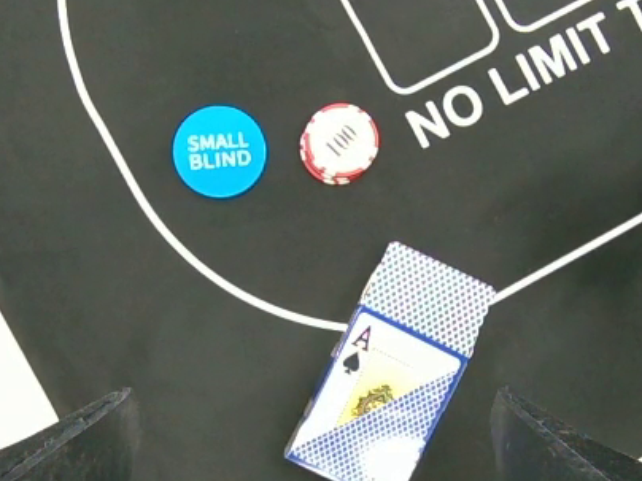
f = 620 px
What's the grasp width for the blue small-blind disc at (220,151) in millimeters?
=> Approximately 51 millimetres
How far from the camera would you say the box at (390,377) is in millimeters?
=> Approximately 330 millimetres
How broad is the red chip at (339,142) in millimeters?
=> Approximately 45 millimetres
